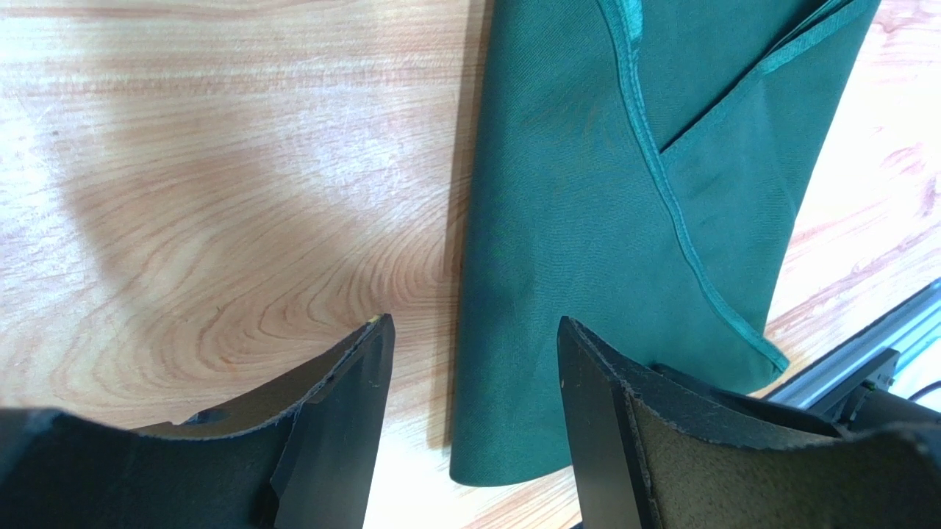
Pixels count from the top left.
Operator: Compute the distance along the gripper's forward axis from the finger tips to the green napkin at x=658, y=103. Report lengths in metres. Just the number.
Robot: 0.097
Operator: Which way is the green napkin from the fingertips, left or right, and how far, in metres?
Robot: 0.074 right
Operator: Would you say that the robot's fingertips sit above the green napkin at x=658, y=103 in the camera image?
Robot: no
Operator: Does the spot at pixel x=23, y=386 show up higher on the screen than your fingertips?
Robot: no
